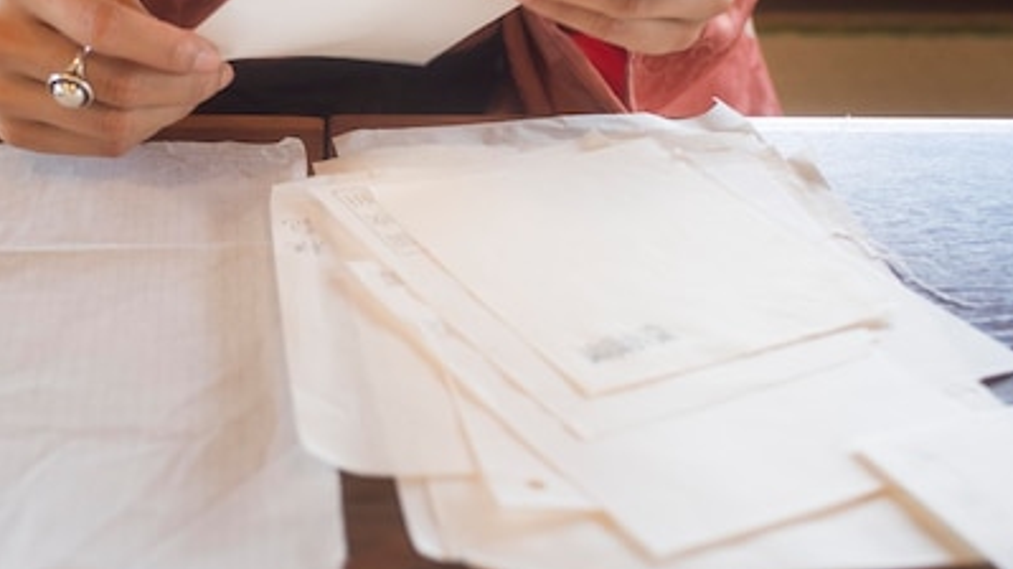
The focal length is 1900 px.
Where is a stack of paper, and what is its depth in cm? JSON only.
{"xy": [613, 354], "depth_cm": 72.5}
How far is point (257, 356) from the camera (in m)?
0.74
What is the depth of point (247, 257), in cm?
80.5
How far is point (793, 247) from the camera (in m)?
0.80
